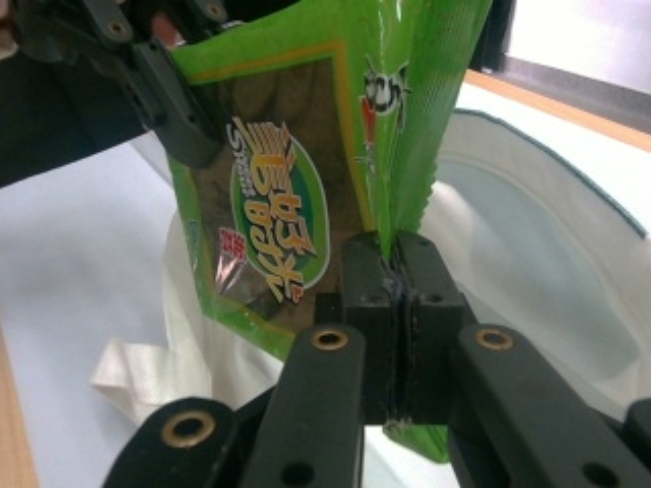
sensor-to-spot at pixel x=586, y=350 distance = 21.5 cm
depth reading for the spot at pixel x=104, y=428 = 26.3 cm
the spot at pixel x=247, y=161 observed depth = 13.5 cm
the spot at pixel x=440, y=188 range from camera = 24.4 cm
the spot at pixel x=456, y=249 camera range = 24.6 cm
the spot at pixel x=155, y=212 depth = 40.1 cm
